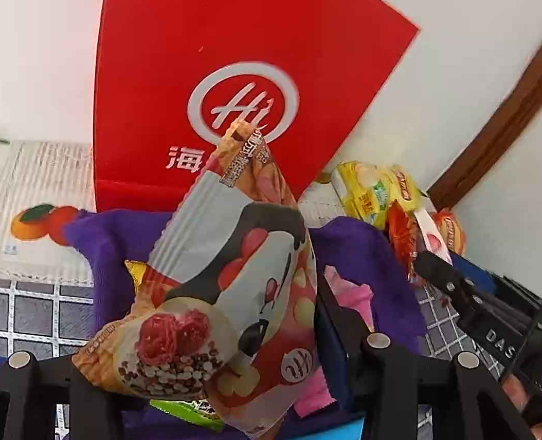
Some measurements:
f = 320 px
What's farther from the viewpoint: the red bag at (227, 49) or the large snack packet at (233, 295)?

The red bag.

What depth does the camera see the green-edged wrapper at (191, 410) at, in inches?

Around 8.1 in.

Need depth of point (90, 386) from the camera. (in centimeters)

Around 5.7 cm.

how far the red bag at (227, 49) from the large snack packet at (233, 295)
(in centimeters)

Around 17.0 cm.

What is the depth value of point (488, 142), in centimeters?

Around 54.3 cm.

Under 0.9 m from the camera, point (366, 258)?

Yes.

